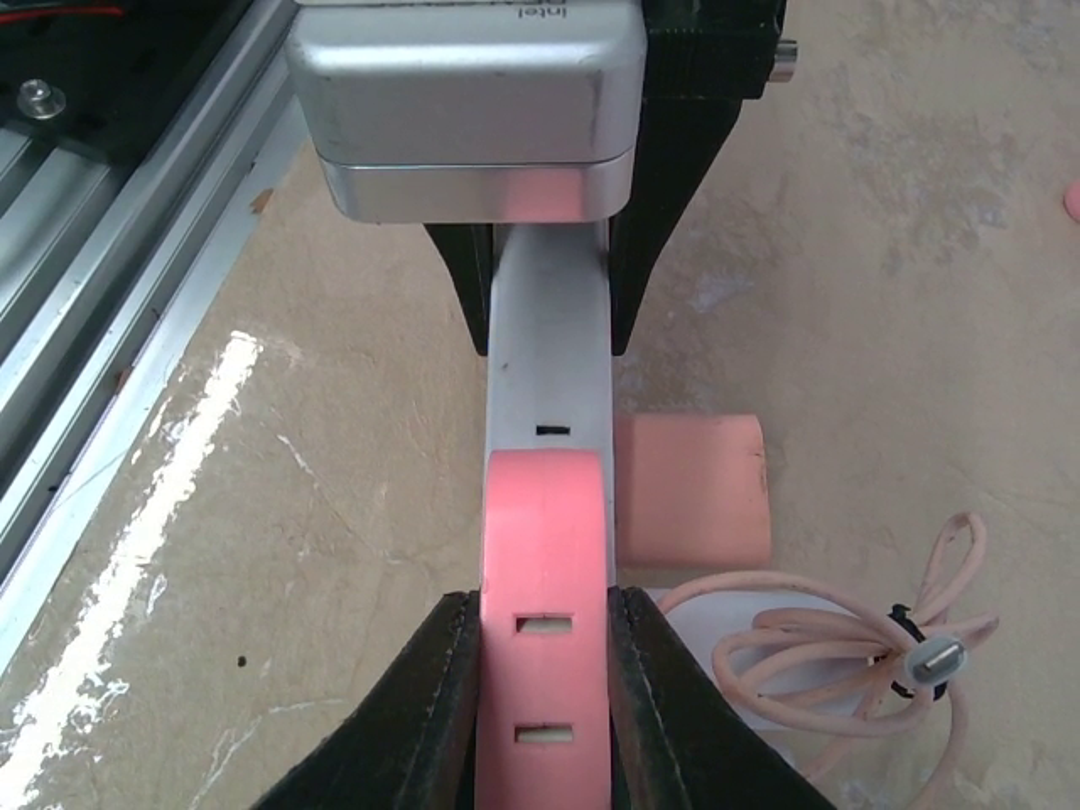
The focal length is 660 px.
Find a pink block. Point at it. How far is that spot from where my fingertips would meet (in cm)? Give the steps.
Where the fingertips would meet: at (544, 631), depth: about 9.6 cm
Pink block: at (542, 721), depth: about 8.1 cm
Ahead = object depth - fingertip depth = 8.1 - 9.6 = -1.5 cm
Right of the fingertips: about 0.0 cm
Down from the fingertips: about 0.6 cm
Total distance = sqrt(ahead^2 + right^2 + down^2) = sqrt((-1.5)^2 + 0.0^2 + 0.6^2) = 1.6 cm
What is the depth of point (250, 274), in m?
0.248
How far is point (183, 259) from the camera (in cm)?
26.0
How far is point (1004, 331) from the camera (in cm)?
31.6
